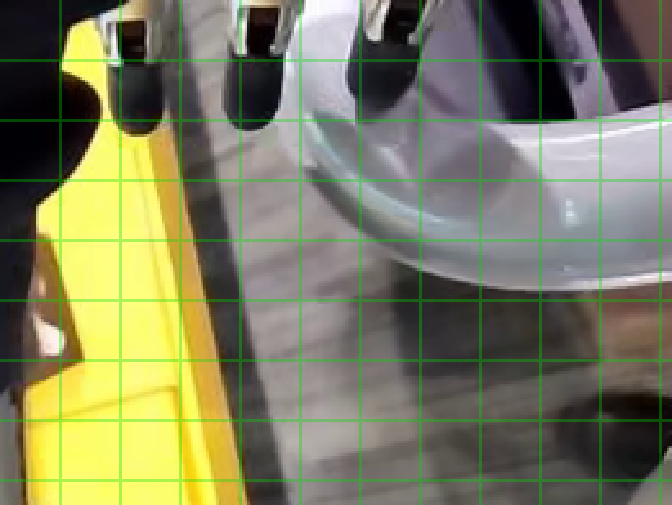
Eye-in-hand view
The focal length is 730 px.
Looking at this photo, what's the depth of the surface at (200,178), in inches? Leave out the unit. 29.5
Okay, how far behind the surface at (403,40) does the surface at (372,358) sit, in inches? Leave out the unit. 20.7
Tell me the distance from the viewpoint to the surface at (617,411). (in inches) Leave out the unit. 23.8
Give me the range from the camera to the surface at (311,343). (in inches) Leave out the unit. 26.8
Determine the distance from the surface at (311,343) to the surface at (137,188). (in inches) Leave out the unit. 9.4
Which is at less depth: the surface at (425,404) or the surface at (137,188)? surface at (137,188)
